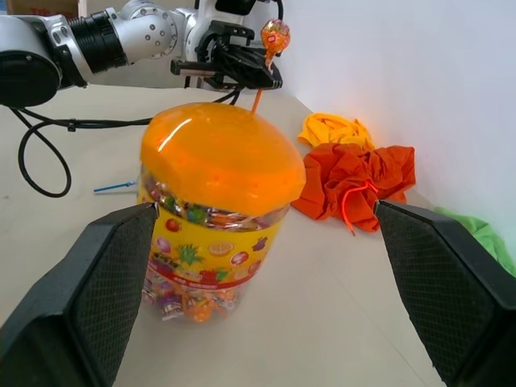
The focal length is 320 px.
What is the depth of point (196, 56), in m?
0.320
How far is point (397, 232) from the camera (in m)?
0.090
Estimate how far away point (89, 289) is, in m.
0.060
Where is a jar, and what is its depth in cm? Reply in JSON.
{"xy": [222, 173], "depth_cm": 22.7}
